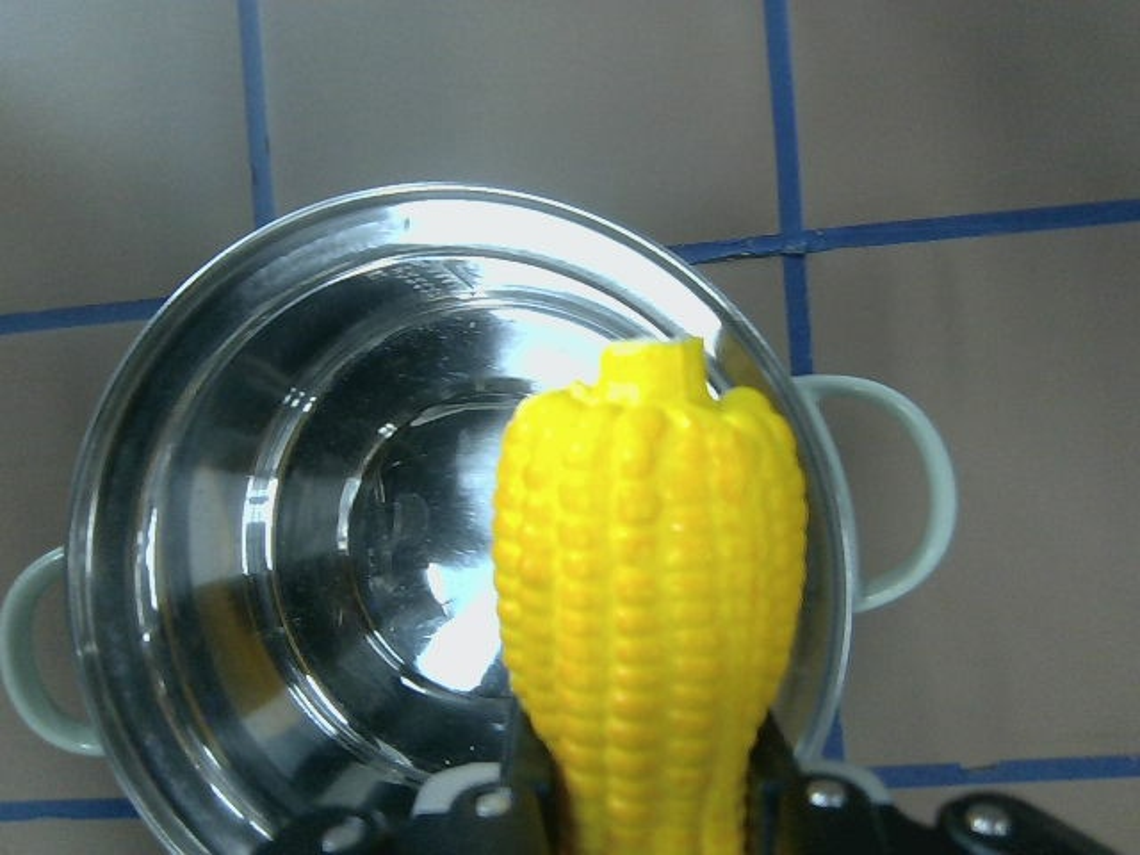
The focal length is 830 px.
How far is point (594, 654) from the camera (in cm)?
12.5
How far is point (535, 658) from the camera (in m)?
0.13
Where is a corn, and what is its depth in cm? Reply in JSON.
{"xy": [651, 512], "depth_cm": 12.2}
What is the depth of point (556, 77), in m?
0.37
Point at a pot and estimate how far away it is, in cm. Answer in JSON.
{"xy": [275, 561], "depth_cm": 32.5}
